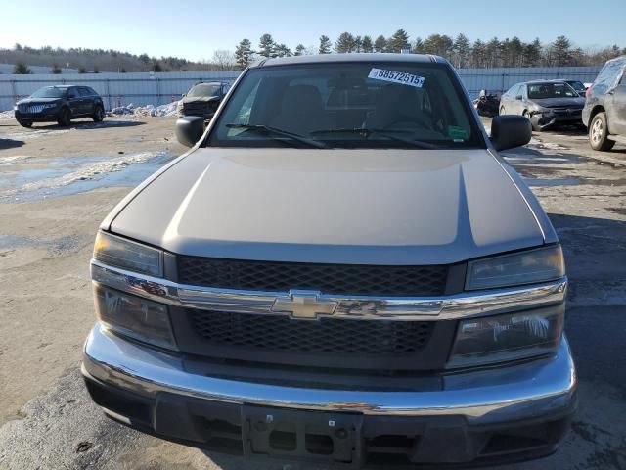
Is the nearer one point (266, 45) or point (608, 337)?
point (608, 337)

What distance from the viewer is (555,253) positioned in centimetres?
187

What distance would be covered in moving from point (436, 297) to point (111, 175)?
9.01 m

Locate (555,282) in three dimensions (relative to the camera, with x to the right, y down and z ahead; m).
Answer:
(0.87, 0.17, 1.86)

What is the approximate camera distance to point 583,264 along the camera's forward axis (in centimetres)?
473

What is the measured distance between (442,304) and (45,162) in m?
12.1

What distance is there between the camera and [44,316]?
3844 millimetres

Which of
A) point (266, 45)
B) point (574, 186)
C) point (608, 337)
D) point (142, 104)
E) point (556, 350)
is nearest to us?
point (556, 350)

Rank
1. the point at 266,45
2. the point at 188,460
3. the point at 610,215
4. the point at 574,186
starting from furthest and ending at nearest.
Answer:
the point at 266,45, the point at 574,186, the point at 610,215, the point at 188,460

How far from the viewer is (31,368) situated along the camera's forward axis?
3154mm

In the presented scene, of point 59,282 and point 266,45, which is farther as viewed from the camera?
point 266,45

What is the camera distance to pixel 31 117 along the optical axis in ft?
67.5

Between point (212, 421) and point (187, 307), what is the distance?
0.42 m

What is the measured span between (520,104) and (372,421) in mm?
17110

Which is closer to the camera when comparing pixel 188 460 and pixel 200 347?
pixel 200 347

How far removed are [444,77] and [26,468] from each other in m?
3.20

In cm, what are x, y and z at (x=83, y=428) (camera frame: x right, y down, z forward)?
(-116, 98, 259)

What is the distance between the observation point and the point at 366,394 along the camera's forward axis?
5.69ft

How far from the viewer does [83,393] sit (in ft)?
9.51

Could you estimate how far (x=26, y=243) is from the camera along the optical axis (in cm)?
562

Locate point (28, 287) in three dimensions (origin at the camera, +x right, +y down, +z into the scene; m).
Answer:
(-2.44, 0.45, 4.41)

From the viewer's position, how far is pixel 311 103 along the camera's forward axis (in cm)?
328

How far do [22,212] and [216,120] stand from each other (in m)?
5.00
